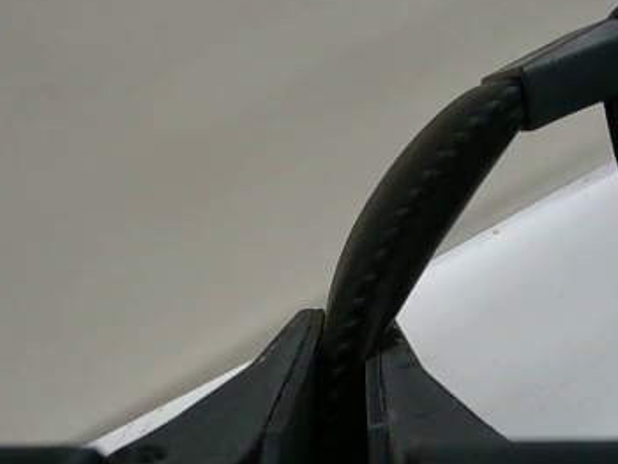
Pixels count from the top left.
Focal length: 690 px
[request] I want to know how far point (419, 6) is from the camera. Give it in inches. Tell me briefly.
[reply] It's roughly 23.0 inches from the lens.
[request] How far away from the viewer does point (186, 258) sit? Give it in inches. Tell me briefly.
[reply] Roughly 26.2 inches from the viewpoint.
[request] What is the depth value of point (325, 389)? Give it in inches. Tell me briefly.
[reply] I'd estimate 4.5 inches.
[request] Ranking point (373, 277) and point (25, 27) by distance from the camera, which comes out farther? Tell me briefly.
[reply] point (25, 27)
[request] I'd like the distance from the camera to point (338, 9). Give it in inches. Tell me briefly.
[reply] 22.0 inches from the camera.
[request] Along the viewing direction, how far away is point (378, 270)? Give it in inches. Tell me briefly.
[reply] 4.5 inches.
